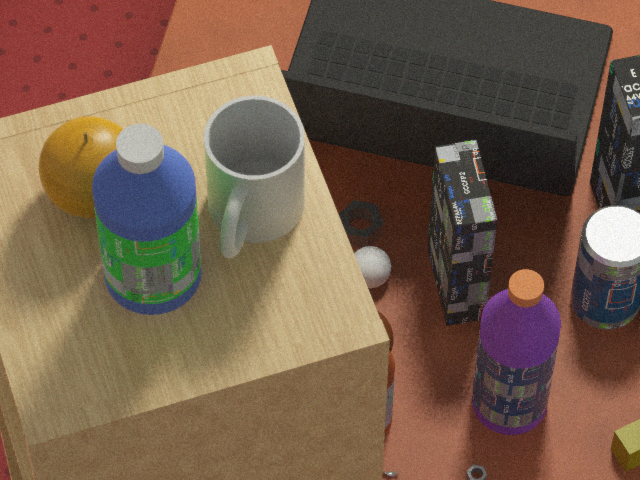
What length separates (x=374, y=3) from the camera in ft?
8.410

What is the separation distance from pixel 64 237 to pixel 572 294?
2.414ft

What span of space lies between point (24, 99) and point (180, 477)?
1.821m

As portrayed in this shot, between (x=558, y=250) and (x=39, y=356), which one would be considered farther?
(x=558, y=250)

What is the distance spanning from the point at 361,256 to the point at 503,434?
0.705ft

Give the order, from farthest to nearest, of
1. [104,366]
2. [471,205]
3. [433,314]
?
1. [433,314]
2. [471,205]
3. [104,366]

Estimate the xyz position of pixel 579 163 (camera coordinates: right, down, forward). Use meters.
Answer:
(0.252, -0.074, 2.465)

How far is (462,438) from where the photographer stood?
2320 millimetres

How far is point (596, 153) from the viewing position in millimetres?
2414

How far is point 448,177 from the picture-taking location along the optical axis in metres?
2.256

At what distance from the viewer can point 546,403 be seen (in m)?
2.311

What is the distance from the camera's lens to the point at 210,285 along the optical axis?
1.751 metres

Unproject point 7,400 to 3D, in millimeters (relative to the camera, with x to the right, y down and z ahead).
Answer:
(-248, 127, 2012)

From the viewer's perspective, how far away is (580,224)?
8.009ft

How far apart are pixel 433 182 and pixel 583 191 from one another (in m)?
0.208

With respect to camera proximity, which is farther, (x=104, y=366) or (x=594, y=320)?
(x=594, y=320)

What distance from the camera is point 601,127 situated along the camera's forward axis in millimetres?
2375
